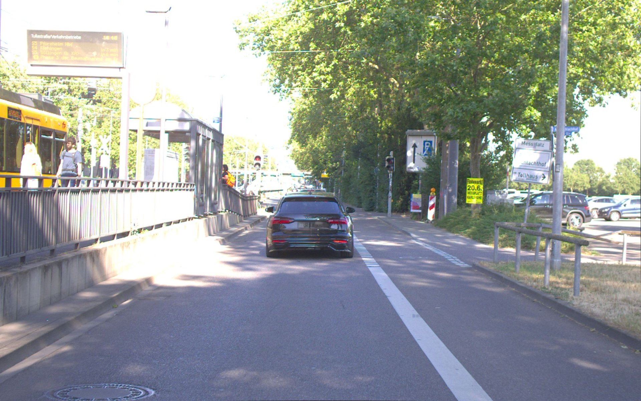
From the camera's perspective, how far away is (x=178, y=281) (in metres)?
17.9

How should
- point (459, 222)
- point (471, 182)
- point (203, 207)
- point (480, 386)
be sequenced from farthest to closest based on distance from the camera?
point (471, 182) > point (459, 222) > point (203, 207) > point (480, 386)

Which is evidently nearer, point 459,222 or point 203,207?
point 203,207

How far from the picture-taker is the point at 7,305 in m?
10.9

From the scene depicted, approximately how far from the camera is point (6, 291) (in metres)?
10.8

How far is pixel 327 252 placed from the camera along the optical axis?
25691 mm

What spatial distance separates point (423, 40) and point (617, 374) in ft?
95.2

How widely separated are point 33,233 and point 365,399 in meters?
5.46

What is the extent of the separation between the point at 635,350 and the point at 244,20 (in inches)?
1912

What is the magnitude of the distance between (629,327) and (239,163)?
97.3 ft

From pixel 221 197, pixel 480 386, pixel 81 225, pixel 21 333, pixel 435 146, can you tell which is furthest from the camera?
pixel 435 146

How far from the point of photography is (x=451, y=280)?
18.6m

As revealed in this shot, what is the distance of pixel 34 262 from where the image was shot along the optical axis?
12375 mm

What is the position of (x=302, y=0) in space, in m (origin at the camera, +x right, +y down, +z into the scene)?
(-0.71, -9.02, 53.00)

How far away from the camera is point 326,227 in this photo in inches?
912

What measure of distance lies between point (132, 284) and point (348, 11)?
1367 inches

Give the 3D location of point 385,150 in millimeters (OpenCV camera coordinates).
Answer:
(4148, -2828, 71202)

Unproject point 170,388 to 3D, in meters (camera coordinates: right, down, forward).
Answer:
(-1.09, 1.41, 8.47)

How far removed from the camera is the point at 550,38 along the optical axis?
35860 millimetres

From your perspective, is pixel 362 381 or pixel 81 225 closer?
pixel 362 381

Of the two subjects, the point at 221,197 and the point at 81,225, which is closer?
the point at 81,225

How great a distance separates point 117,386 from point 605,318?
611 centimetres

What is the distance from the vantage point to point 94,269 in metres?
15.0
